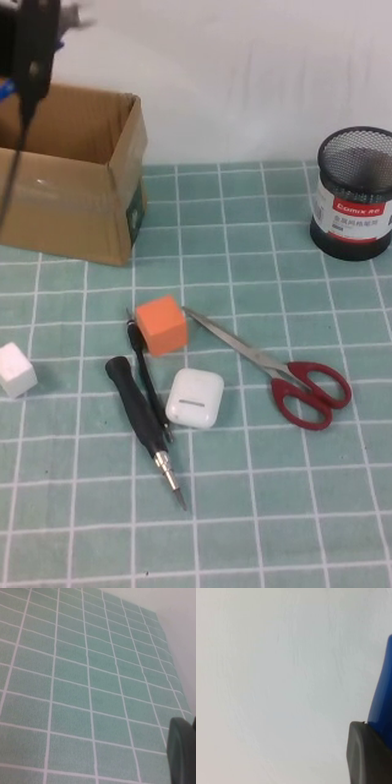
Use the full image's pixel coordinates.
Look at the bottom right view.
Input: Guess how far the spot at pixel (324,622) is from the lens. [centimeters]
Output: about 31.3 cm
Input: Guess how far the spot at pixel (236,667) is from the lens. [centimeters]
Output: about 34.1 cm
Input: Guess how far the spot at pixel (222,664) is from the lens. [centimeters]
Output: about 34.4 cm
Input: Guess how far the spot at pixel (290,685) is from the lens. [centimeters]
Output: about 33.2 cm
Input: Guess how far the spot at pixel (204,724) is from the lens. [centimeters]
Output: about 36.1 cm
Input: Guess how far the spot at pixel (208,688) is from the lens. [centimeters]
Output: about 35.3 cm
